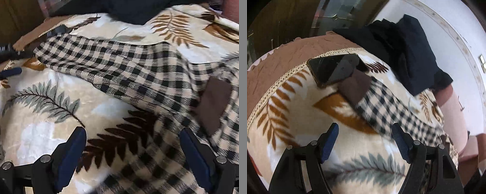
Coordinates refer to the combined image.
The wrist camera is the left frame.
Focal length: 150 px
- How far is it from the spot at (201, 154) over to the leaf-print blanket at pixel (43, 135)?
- 232 mm.
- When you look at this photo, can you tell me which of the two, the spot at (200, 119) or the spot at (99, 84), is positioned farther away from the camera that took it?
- The spot at (99, 84).
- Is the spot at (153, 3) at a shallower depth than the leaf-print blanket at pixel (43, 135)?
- Nope.
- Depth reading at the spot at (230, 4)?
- 314 mm.
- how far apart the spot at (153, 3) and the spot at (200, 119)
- 335 mm.
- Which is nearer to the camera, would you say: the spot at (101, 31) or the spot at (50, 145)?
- The spot at (50, 145).
